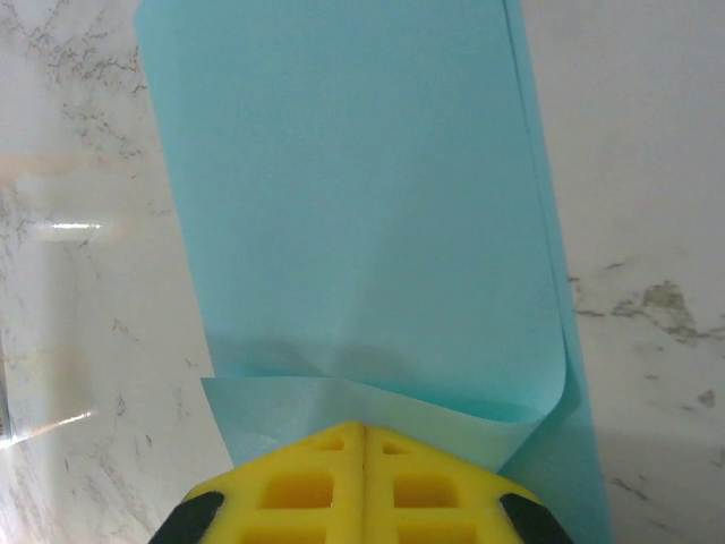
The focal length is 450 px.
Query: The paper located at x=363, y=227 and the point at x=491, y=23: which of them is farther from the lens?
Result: The paper located at x=363, y=227 lies farther out.
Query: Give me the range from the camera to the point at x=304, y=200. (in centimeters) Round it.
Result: 10 cm, roughly.
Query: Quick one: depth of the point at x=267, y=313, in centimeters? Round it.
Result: Roughly 11 cm.
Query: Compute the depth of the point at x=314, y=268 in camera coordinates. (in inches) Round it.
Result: Somewhere near 4 in.
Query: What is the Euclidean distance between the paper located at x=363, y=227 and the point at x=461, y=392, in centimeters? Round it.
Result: About 4 cm, straight-line.
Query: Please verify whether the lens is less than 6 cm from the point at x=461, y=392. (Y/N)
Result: N.
